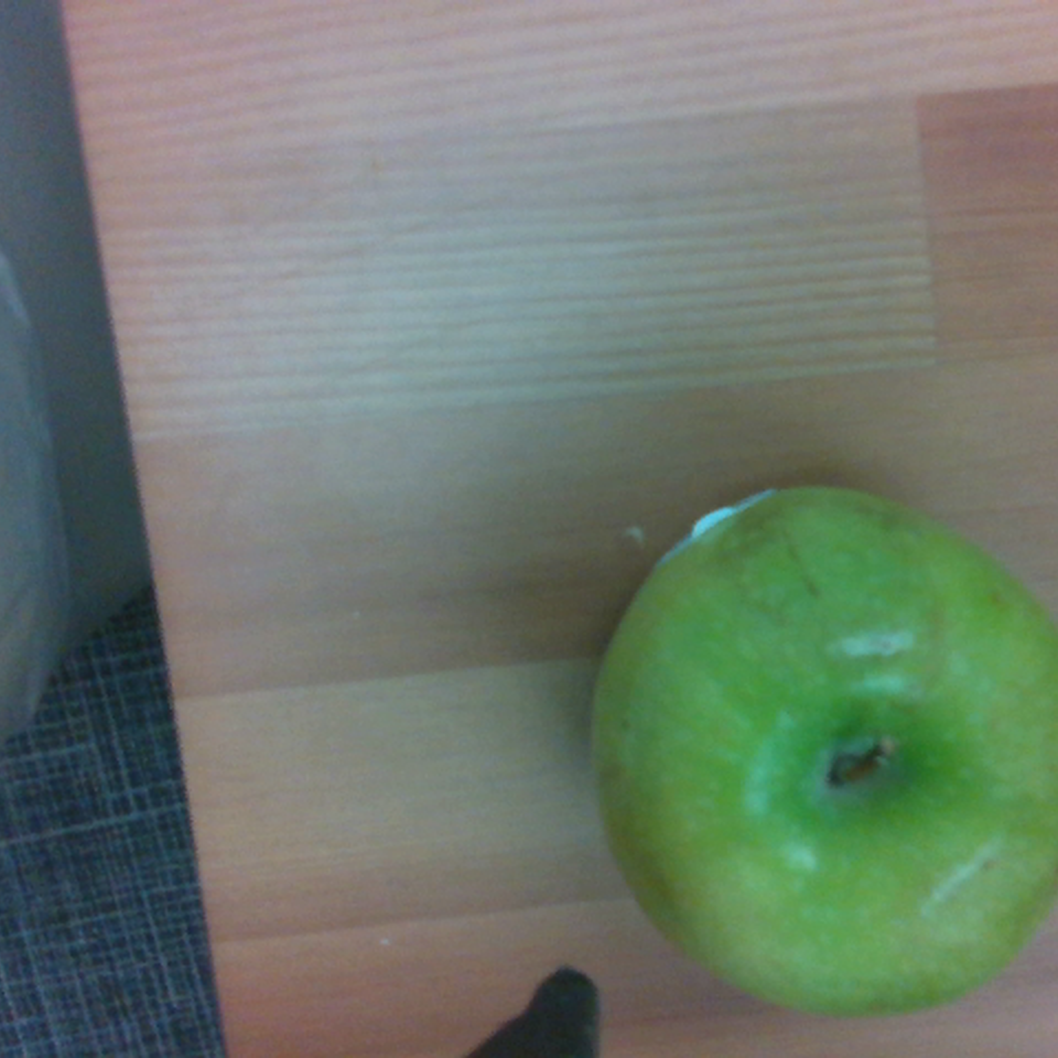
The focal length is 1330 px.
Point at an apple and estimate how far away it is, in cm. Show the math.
Location: (847, 732)
Endpoints: (728, 981), (951, 534)
Size in the image = sqrt((951 - 728)^2 + (981 - 534)^2) = 500 px
Actual size ≈ 6.8 cm
Distance from the camera = focal length * actual size / size in the image = 1330 * 6.8 / 500 = 18.1 cm
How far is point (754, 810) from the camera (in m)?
0.173
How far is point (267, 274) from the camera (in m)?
0.205
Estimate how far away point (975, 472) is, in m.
0.213
